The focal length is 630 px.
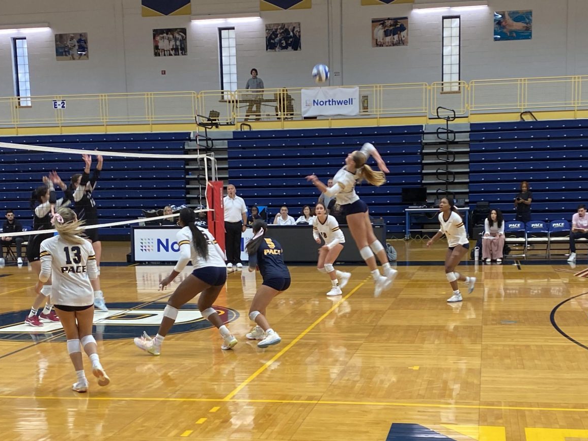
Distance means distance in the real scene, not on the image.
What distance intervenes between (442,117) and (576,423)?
16738mm

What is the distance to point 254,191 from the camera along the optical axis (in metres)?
21.0

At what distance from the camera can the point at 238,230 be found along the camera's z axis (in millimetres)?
14154

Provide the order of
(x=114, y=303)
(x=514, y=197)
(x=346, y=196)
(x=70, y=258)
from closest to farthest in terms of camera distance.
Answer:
(x=70, y=258), (x=346, y=196), (x=114, y=303), (x=514, y=197)

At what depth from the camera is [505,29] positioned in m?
22.3

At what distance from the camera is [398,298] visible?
10402mm

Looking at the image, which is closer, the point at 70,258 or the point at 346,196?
the point at 70,258

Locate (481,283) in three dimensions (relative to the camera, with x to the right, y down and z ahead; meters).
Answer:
(3.51, 1.18, 11.71)

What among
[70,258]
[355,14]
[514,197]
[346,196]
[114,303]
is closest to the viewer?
[70,258]

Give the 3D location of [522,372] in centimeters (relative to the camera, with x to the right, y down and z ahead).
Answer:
(219, 146, 602)

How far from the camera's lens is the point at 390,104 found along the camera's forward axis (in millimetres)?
22773

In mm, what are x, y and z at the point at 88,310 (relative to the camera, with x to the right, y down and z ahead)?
(-1877, 820, 5707)

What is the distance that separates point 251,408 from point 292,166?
53.3 ft

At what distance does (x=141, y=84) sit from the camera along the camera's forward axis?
24425 mm

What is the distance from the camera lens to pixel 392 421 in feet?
15.7

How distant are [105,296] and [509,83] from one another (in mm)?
16453

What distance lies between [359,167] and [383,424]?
11.4ft

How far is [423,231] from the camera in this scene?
787 inches

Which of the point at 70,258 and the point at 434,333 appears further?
the point at 434,333

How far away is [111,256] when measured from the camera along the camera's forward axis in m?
17.7

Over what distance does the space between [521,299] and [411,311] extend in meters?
1.99

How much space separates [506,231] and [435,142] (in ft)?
18.6
